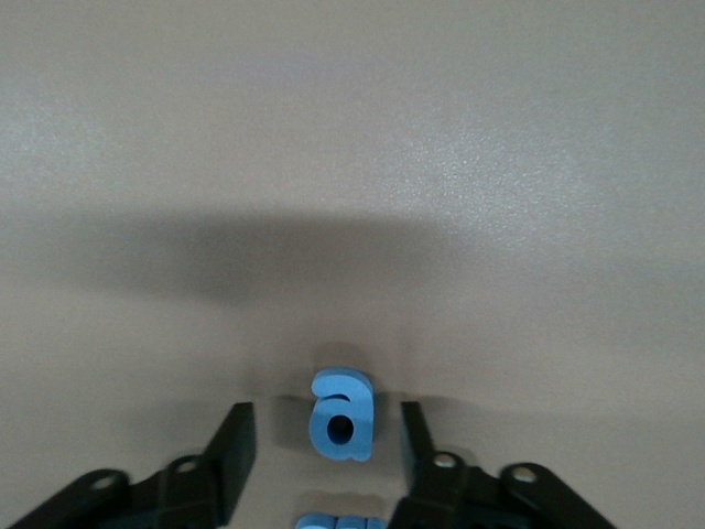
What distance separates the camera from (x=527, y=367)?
0.500ft

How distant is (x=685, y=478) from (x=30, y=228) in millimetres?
257

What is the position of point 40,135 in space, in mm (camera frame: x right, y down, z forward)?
(-114, -48, 153)

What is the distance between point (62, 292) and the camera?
6.28 inches

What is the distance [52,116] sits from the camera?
0.500ft

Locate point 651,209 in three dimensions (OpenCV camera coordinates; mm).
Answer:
(101, -19, 144)

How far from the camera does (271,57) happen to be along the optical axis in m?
0.146

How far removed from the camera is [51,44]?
15.0 cm

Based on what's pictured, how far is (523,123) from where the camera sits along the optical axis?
0.470 ft

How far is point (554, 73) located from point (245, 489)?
18.8 centimetres

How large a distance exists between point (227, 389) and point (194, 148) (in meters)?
0.089

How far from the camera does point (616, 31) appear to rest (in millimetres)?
138

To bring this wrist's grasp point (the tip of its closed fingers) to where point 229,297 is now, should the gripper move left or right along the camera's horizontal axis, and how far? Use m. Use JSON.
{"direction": "left", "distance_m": 0.035}

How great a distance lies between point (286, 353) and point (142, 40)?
12.2 centimetres

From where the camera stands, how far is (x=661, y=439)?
0.499ft

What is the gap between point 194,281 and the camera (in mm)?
156

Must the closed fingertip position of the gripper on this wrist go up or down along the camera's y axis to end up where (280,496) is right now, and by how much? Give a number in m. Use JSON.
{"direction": "down", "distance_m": 0.029}

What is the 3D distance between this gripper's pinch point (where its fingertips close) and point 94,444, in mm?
92

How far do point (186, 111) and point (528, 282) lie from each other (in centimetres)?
13.4

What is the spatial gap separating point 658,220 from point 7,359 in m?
0.245

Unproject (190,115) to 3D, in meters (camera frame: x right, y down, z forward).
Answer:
(-0.058, -0.053, 0.150)

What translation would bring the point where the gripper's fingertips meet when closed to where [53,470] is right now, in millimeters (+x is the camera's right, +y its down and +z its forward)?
(-109, 21, 3)
